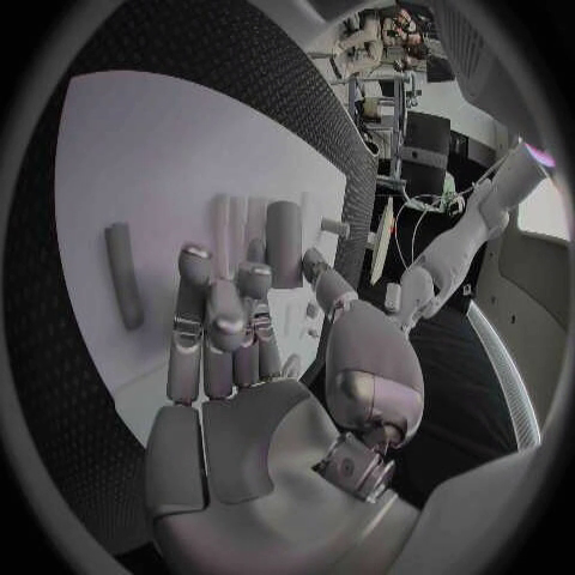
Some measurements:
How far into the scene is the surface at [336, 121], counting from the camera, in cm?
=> 21.4cm
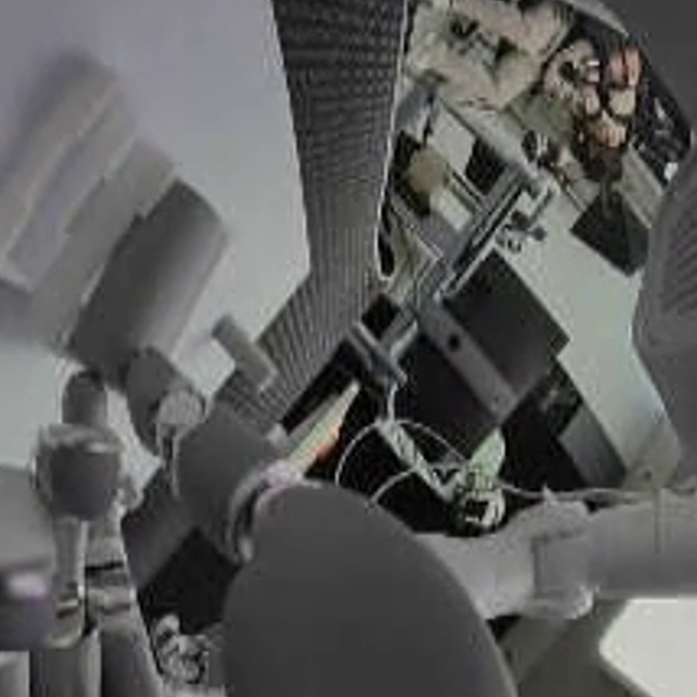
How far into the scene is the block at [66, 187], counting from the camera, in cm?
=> 10.7cm
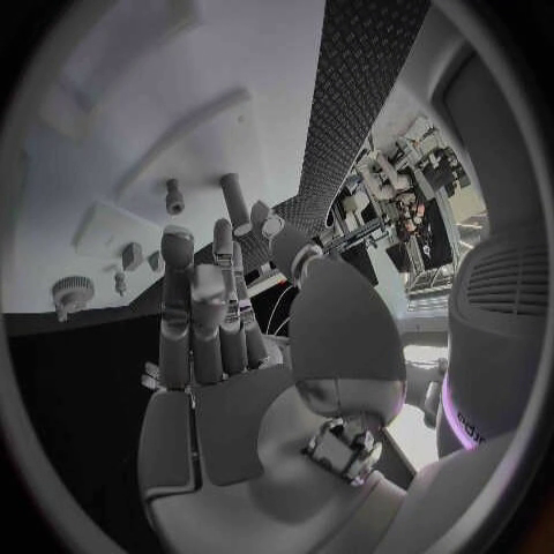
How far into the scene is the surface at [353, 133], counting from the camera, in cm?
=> 14.5cm
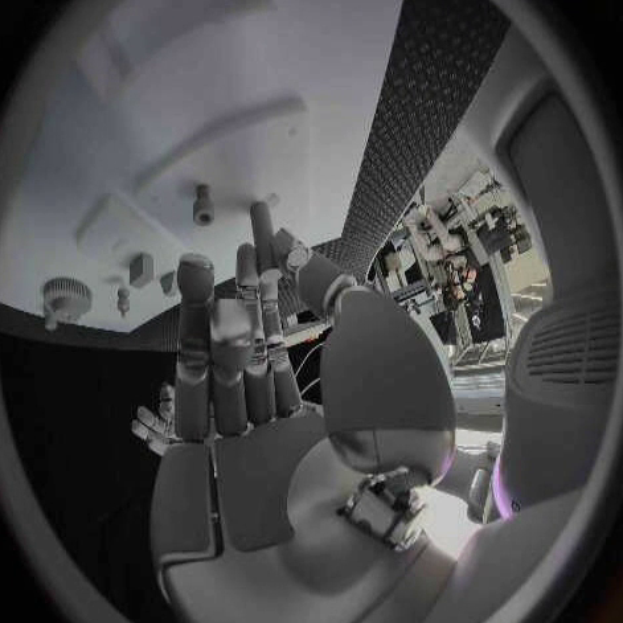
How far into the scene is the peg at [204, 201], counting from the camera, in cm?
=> 8.5cm
